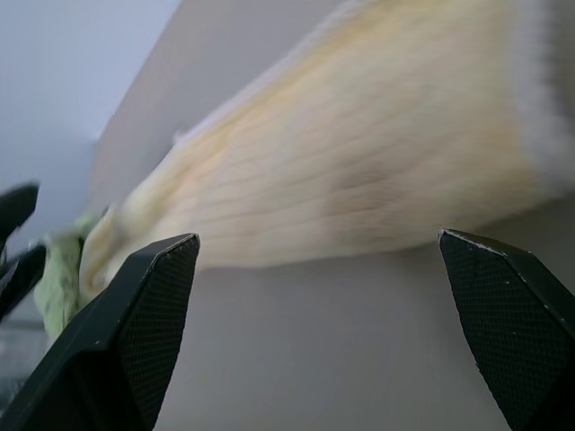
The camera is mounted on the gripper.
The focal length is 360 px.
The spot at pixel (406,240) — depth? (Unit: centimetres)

11

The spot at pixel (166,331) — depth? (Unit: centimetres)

8

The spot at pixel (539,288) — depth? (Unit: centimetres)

6

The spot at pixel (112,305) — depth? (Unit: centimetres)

6

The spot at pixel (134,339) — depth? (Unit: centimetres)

6

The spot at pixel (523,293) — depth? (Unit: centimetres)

7

